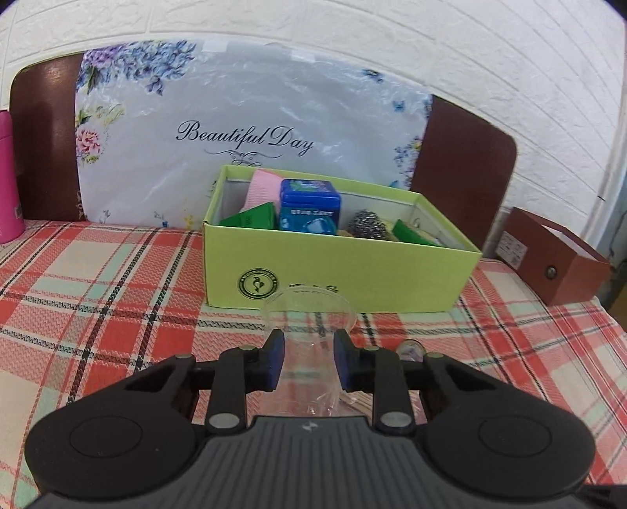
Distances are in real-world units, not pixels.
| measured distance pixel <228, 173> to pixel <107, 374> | 26.3 centimeters. |
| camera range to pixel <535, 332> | 32.1 centimeters. |
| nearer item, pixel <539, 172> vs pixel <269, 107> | Pixel <269, 107>. |
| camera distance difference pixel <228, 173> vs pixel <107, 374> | 16.5 centimeters. |
